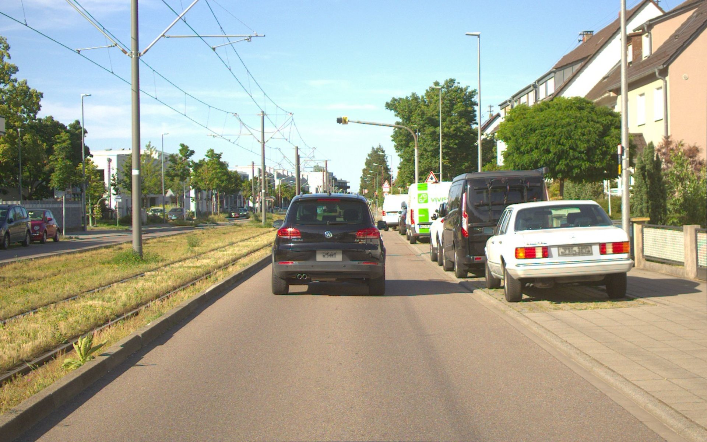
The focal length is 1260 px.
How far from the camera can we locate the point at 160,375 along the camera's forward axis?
1089cm

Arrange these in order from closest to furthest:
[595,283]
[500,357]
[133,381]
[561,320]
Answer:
[133,381] < [500,357] < [561,320] < [595,283]

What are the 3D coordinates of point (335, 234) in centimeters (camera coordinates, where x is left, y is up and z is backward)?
(24, -27, -1935)

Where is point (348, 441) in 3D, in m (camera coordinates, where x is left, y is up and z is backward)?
(0.02, -1.42, -8.02)

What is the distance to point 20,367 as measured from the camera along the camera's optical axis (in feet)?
38.7

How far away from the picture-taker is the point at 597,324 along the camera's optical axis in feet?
48.6

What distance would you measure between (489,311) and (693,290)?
13.1 feet

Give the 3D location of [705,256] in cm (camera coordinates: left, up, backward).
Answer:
(-609, -68, -2165)

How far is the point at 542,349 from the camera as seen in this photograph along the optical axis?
1286cm

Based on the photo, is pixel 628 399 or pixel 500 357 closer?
pixel 628 399

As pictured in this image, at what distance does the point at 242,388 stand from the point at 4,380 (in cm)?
234

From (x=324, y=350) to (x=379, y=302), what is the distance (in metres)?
6.00

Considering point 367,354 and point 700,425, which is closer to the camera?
point 700,425

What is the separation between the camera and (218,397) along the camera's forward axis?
9.72m

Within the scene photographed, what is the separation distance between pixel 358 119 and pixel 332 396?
177ft

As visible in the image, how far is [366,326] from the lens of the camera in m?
15.1

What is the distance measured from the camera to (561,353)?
12.5m

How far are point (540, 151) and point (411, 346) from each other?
27631 mm

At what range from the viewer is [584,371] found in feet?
36.8

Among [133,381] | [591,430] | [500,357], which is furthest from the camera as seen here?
[500,357]

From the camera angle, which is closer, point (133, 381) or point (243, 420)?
point (243, 420)

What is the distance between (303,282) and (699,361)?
371 inches

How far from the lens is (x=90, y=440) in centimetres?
799
